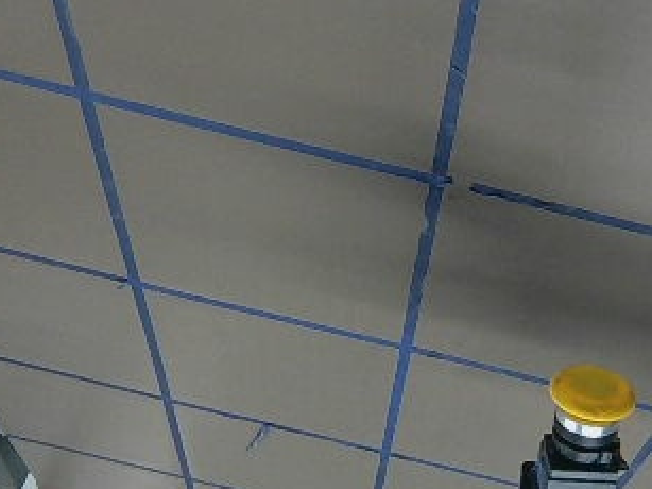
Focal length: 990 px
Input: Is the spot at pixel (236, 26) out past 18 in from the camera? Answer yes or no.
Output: yes
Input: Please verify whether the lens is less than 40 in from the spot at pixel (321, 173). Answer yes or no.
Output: yes
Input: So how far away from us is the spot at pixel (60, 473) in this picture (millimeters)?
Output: 1374 mm
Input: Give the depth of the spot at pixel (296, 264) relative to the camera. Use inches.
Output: 30.8 in
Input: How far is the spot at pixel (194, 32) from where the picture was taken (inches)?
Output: 23.6 in
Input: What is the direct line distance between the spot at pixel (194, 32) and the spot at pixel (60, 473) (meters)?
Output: 0.927 m
